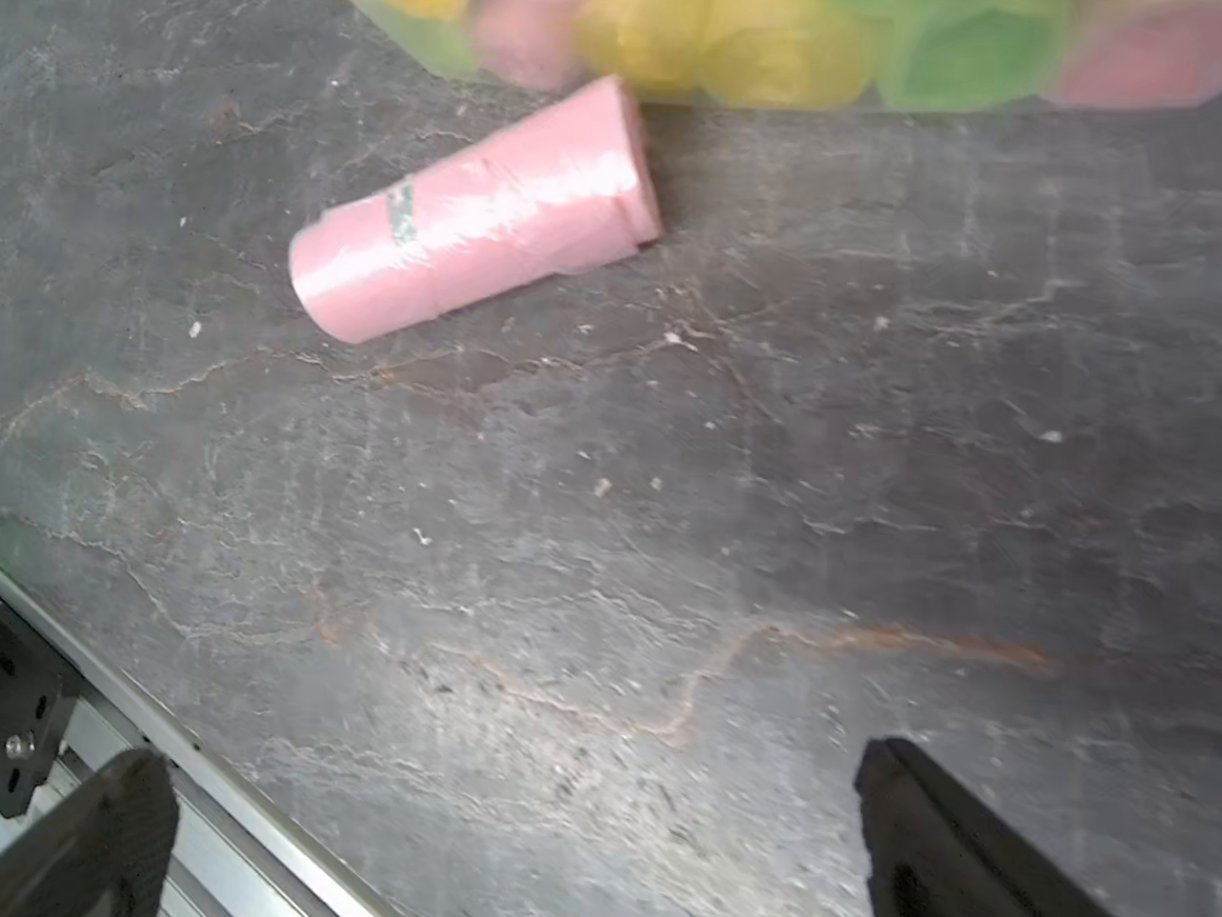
The object referred to as the paler pink roll at 540,204 is roughly 132 mm long.
From where the picture was taken, the storage box is about 165 mm away.
